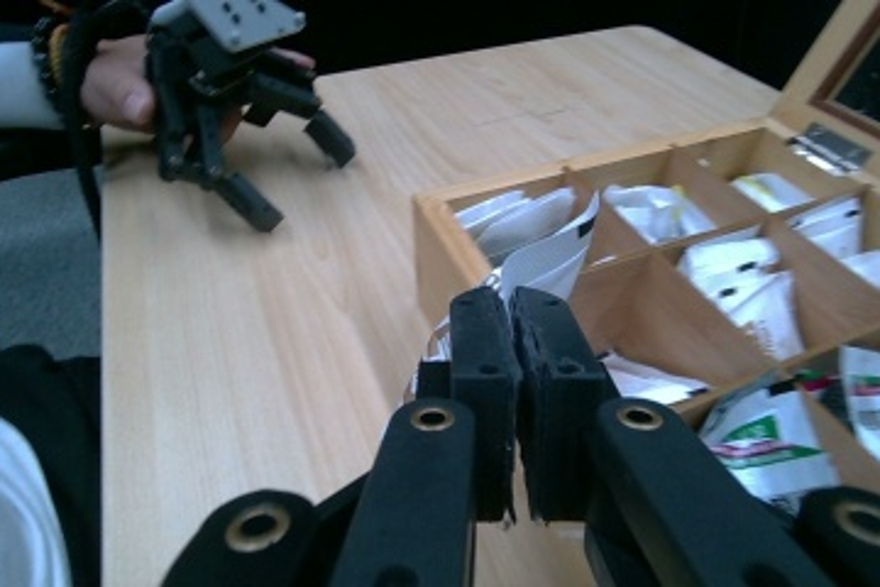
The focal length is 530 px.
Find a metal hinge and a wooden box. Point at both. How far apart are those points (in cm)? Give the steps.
Metal hinge: at (820, 145), depth ≈ 29.7 cm
Wooden box: at (646, 316), depth ≈ 24.0 cm
Difference across the image ≈ 15.1 cm
Depth difference = 29.7 - 24.0 = 5.7 cm
Distance = sqrt(difference across the image^2 + depth difference^2) = sqrt(15.1^2 + 5.7^2) = 16.1 cm
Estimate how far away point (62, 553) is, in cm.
24.1
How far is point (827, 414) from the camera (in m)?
0.169
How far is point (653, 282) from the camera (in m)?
0.229
